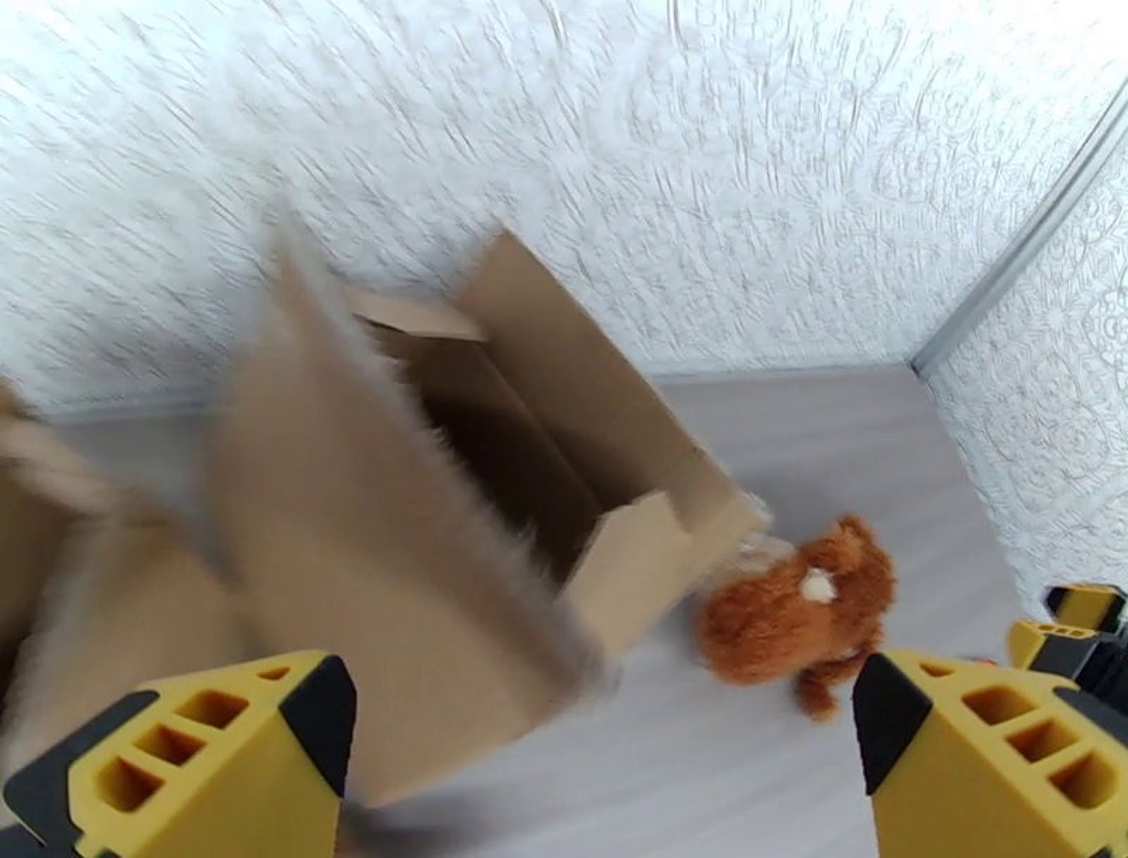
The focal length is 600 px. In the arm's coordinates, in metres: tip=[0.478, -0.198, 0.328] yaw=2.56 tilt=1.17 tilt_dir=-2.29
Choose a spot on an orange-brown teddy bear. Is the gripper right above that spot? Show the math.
Orange-brown teddy bear: pixel (804, 618)
Going straight down, the gripper lands at: (451, 768)
Offset right in the picture ≈ 0.211 m
Offset up in the picture ≈ 0.097 m
Picture right, in the arm's axes = (cos(yaw), sin(yaw)) = (cos(2.56), sin(2.56)) = (-0.836, 0.549)
Picture up, in the arm's axes = (-sin(yaw), cos(yaw)) = (-0.549, -0.836)
Move = offset right * picture right + offset up * picture up = 0.211 * (-0.836, 0.549) + 0.097 * (-0.549, -0.836) = (-0.230, 0.035) m
Target = tip + move = (0.478, -0.198) + (-0.230, 0.035) = (0.248, -0.163) m
Length of the move = sqrt((-0.230)^2 + 0.035^2) = 0.233 m
Lined up (within 0.02 m)? 0.233 >= 0.02, so no
